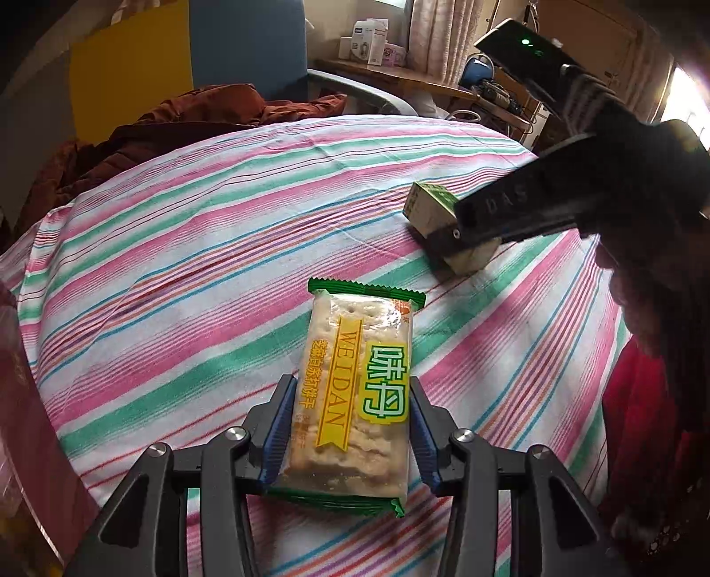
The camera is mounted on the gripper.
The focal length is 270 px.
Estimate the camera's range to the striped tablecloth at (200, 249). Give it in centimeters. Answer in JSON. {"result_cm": 16.0}
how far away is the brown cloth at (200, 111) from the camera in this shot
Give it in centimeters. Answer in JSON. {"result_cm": 30.1}
